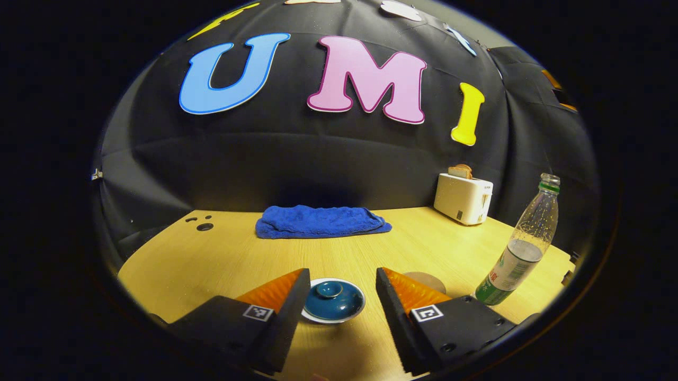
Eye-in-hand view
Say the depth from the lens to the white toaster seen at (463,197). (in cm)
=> About 43.3 cm.
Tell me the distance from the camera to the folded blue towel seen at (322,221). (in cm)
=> About 43.8 cm.
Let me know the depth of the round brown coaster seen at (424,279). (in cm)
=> About 22.4 cm.
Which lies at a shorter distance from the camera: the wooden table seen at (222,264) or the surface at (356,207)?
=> The wooden table seen at (222,264).
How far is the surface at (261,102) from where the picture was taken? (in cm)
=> About 33.1 cm.
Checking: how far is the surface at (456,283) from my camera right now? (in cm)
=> About 20.0 cm.
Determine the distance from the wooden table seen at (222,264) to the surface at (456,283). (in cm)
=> About 42.4 cm.
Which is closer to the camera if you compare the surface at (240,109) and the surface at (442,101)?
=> The surface at (240,109).
